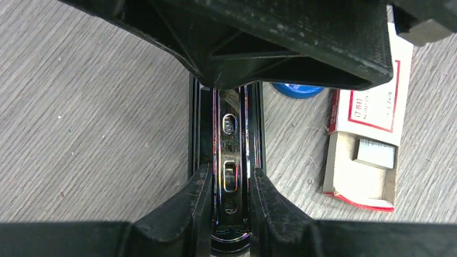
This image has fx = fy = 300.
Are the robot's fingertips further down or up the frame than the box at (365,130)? Down.
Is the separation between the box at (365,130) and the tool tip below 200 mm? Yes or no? Yes.
